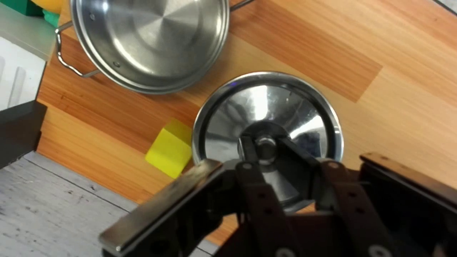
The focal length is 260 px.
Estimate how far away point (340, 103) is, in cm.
20.0
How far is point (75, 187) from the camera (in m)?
0.230
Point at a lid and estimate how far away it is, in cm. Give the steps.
Pixel: (259, 107)
Edge pixels: (196, 117), (336, 115)
Size in pixels = sqrt((336 - 196)^2 + (117 - 115)^2) = 140 px
Real size: about 9.0 cm
Distance from the camera = focal length * real size / size in pixels = 260 * 9.0 / 140 = 16.7 cm
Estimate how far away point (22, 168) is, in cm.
22.2
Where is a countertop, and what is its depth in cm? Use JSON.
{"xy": [392, 107], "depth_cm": 19.6}
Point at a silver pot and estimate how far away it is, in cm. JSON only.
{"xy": [153, 42], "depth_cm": 19.7}
